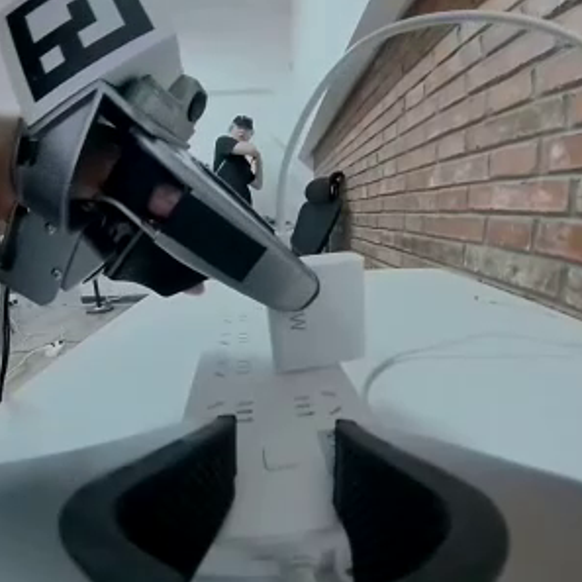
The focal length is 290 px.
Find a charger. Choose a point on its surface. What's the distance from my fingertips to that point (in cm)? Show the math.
Where the fingertips would meet: at (261, 414), depth ≈ 10.7 cm
Charger: at (322, 314), depth ≈ 15.2 cm
Forward = object depth - fingertip depth = 15.2 - 10.7 = 4.5 cm
Right of the fingertips ≈ 2.9 cm
Down from the fingertips ≈ -3.3 cm
Distance = sqrt(forward^2 + right^2 + down^2) = sqrt(4.5^2 + 2.9^2 + (-3.3)^2) = 6.3 cm
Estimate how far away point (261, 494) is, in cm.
9.6
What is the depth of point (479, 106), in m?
0.454
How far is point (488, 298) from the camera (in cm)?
38.9
